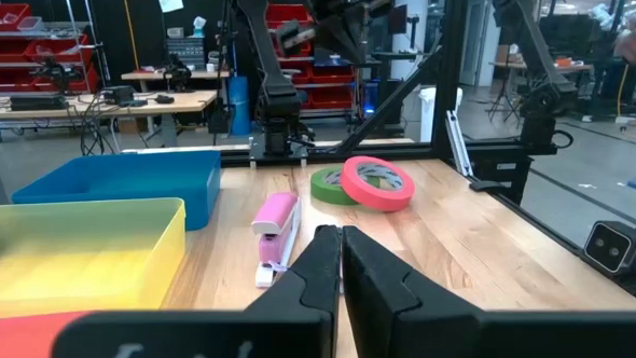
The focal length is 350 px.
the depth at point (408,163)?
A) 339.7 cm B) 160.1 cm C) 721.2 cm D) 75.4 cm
D)
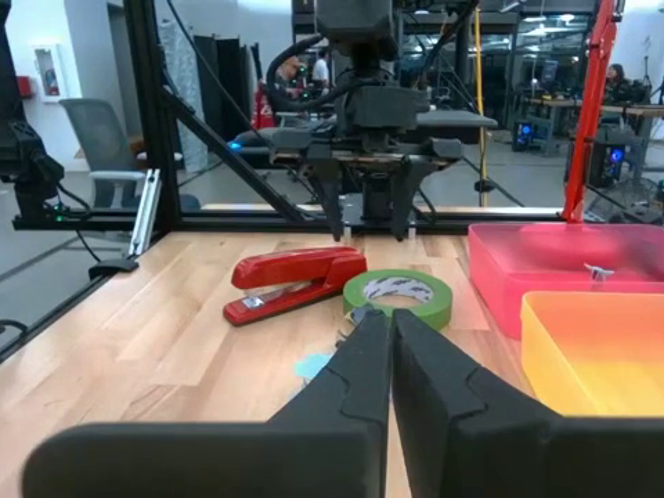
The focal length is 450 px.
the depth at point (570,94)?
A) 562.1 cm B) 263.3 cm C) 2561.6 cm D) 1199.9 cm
A)
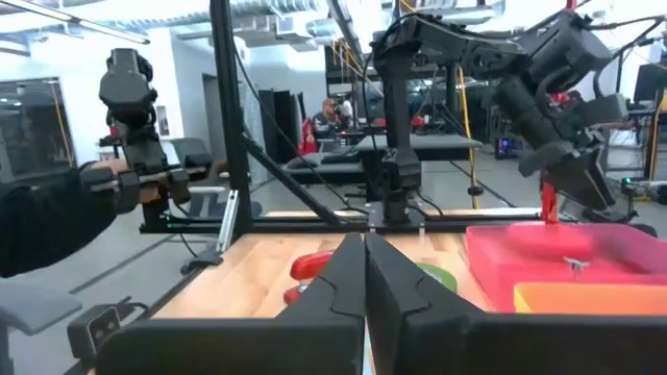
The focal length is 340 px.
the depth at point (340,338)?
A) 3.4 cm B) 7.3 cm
A)
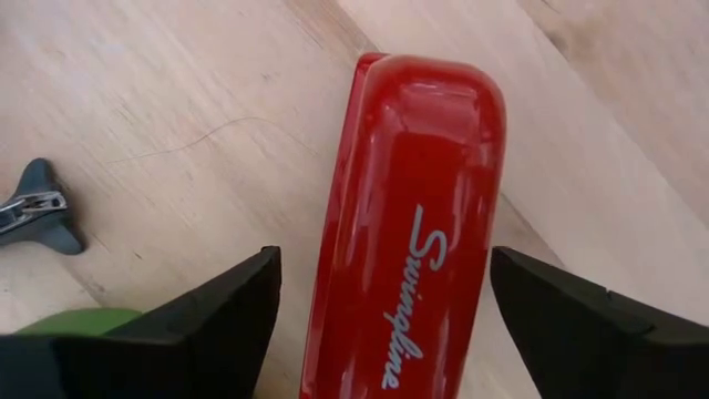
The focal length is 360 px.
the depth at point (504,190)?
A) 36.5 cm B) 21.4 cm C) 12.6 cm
C)
